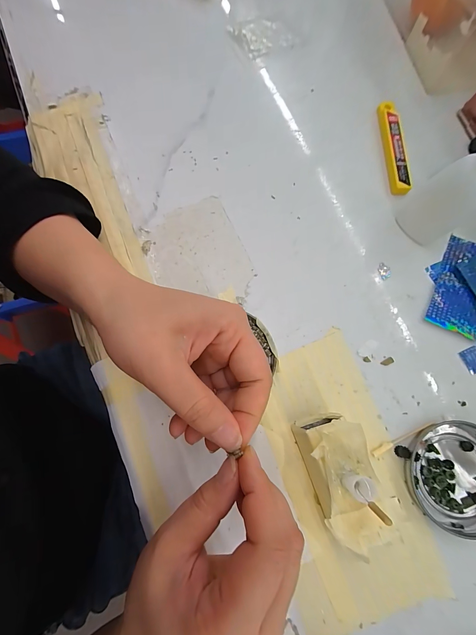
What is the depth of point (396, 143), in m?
0.266
